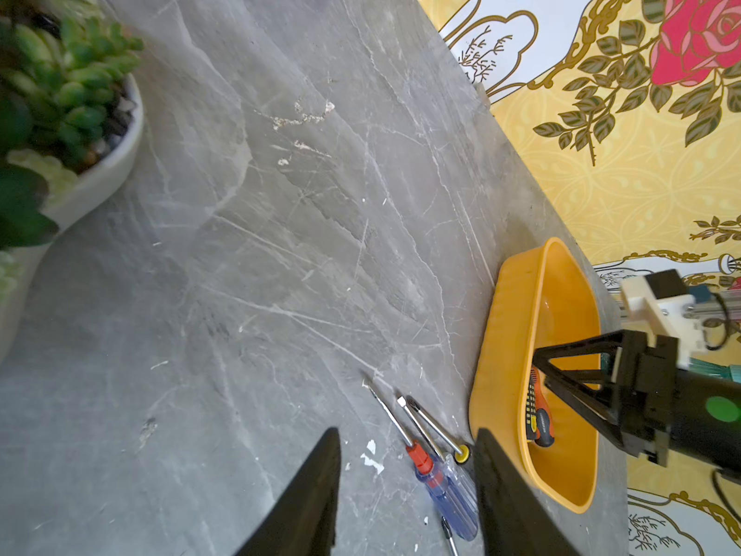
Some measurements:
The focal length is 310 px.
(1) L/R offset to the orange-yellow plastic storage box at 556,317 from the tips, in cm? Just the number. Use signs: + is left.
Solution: -21.9
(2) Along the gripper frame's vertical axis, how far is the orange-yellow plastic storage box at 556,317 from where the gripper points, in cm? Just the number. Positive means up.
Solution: -17.0
